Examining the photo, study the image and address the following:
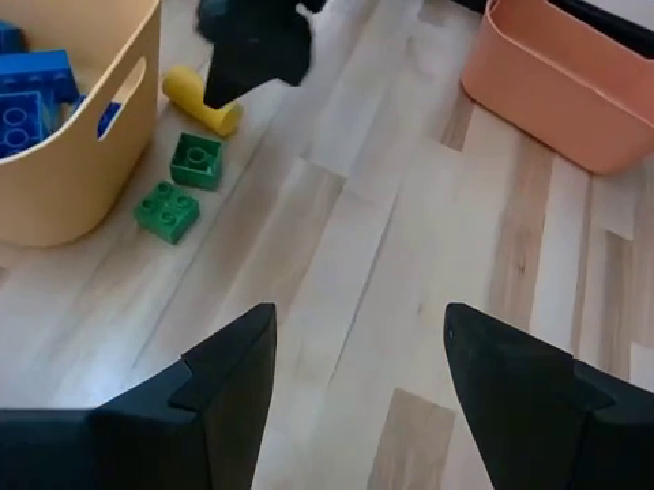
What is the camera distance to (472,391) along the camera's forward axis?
87mm

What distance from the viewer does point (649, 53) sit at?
20.35 inches

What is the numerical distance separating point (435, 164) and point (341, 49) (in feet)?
0.498

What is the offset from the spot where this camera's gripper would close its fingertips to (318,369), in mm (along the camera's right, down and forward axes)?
(-13, 64, 188)

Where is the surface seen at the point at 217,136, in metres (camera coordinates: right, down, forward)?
(-0.090, -0.089, 0.360)

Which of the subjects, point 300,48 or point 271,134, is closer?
point 300,48

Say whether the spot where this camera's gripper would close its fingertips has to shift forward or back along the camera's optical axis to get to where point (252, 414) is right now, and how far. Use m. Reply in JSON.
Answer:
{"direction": "back", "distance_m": 0.026}

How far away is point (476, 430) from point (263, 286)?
0.239 meters

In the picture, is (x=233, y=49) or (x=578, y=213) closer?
(x=233, y=49)

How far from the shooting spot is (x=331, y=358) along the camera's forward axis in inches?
11.93

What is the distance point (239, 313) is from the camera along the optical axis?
0.991ft

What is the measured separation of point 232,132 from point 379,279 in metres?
0.171

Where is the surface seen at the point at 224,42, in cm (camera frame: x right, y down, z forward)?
(-4.8, -9.3, 20.2)

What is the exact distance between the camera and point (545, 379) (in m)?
0.066

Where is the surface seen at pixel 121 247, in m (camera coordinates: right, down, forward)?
(-0.144, 0.001, 0.304)

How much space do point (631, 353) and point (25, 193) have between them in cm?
43.6

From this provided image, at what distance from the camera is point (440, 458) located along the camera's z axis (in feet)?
0.951

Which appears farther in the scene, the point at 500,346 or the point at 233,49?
the point at 233,49

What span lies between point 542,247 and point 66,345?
37.3 centimetres

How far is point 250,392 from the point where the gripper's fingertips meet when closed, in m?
0.036

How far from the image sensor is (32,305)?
0.274m

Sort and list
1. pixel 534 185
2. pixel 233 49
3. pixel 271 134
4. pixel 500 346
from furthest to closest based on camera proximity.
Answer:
pixel 534 185 > pixel 271 134 > pixel 233 49 > pixel 500 346

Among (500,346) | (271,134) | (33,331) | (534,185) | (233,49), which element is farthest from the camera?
(534,185)

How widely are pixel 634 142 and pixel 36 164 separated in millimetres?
441

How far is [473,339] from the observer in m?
0.084

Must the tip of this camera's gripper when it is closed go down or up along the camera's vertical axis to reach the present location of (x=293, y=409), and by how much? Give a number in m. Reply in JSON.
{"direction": "down", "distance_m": 0.086}

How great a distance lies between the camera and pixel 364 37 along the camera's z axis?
0.452 metres
